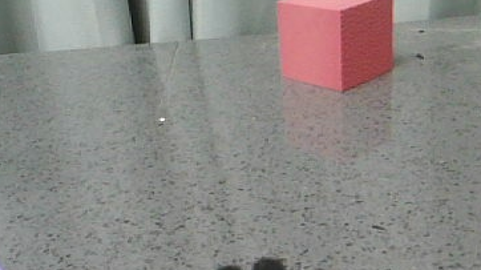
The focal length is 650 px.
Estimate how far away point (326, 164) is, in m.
0.366
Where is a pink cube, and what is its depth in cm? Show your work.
Position in the image: (335, 29)
Opposite edges: (281, 39), (392, 39)
Size in the image = 392 - 281 = 111 px
Physical size ~ 8.3 cm
Depth = focal length * physical size / size in the image = 650 * 8.3 / 111 = 48.6 cm
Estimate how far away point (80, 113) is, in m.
0.470
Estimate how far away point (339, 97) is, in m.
0.459
